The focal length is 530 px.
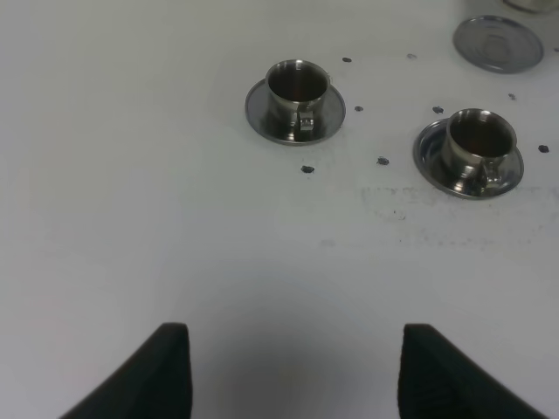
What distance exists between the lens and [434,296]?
1.363ft

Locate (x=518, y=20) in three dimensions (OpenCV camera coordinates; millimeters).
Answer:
(282, -232, 644)

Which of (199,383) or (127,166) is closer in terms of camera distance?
(199,383)

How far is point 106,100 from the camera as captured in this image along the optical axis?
0.52 m

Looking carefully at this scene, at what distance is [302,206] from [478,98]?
0.24 metres

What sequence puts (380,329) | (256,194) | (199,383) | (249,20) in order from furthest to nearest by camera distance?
(249,20), (256,194), (380,329), (199,383)

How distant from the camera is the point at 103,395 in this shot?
8.8cm

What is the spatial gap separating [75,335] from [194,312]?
0.274ft

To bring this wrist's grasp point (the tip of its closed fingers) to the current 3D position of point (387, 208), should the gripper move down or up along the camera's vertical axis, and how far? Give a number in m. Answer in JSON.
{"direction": "up", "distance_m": 0.034}

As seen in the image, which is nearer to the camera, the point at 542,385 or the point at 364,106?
the point at 542,385

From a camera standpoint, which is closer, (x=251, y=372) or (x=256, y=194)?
(x=251, y=372)

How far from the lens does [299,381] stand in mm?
369

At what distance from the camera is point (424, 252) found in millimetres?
439

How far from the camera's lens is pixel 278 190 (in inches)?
18.52

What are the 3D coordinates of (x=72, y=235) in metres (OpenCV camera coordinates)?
(-0.170, 0.018, 0.429)

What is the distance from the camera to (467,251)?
442 mm

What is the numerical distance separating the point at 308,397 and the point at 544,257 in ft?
0.76

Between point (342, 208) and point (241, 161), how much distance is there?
0.10 metres

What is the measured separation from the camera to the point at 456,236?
0.45m

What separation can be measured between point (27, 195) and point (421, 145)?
0.35 metres

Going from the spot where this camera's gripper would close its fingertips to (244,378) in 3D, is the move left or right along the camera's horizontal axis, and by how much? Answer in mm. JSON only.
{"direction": "left", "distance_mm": 31}

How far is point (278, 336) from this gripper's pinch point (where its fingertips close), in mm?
271

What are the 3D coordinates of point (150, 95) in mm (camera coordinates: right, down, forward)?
(-134, -117, 533)

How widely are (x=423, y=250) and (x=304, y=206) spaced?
10.6cm

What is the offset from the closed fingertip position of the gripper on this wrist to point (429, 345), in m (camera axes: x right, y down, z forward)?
(0.026, -0.004, -0.017)

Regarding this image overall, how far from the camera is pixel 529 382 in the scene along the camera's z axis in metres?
0.38

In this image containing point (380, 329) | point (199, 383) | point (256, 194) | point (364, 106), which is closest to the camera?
point (199, 383)
